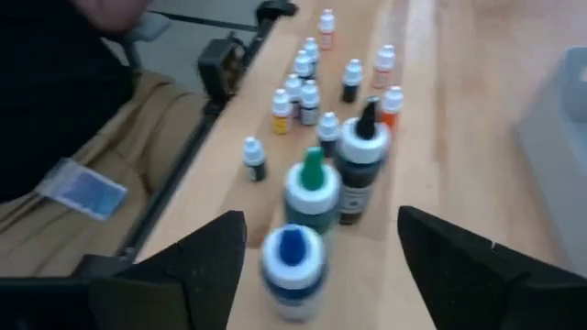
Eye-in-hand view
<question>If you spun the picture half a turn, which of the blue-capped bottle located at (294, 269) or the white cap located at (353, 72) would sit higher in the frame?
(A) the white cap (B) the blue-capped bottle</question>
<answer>B</answer>
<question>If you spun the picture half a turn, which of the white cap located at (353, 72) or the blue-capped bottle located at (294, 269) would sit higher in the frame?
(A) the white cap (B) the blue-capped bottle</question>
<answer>B</answer>
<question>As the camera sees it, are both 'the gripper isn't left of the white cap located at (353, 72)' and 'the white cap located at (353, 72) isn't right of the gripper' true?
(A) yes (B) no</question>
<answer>B</answer>
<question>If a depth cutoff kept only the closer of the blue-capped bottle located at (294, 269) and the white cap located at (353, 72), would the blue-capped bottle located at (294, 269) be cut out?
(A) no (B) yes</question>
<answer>A</answer>
